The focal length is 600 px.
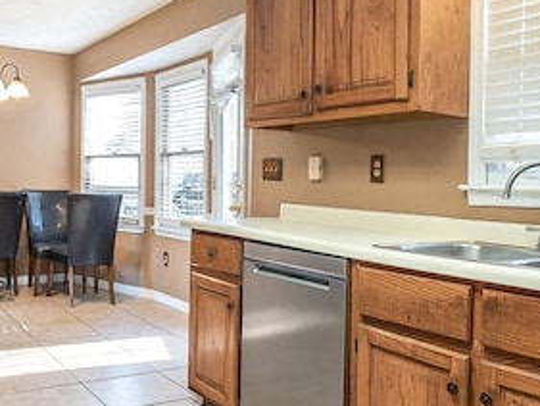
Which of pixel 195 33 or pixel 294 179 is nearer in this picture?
pixel 294 179

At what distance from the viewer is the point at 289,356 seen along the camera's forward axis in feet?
7.23

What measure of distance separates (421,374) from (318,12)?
1577 mm

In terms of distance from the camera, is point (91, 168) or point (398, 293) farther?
point (91, 168)

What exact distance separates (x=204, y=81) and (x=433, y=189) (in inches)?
102

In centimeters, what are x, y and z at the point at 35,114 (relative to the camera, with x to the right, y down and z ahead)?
(-238, -90, 598)

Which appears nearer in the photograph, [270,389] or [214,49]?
[270,389]

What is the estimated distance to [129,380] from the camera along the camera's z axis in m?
3.17

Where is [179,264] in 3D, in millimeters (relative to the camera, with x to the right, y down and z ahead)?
(-744, 502, 4879)

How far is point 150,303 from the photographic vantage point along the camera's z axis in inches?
201

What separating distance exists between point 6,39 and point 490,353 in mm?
5352

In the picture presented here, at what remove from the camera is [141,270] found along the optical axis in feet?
17.7

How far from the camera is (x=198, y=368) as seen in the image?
279 centimetres

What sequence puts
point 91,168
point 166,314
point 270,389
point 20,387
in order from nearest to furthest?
point 270,389 → point 20,387 → point 166,314 → point 91,168

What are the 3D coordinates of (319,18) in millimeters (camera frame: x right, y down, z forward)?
(207, -786, 2596)

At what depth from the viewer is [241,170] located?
3847 millimetres

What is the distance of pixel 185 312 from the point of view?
4.75m

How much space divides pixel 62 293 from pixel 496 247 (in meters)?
4.33

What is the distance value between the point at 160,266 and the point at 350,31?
3.22 metres

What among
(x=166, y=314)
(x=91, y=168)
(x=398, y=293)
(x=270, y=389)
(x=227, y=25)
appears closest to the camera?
(x=398, y=293)

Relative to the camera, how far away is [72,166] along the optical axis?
6241 millimetres

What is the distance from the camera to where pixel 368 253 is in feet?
6.19

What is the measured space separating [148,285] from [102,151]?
149 centimetres
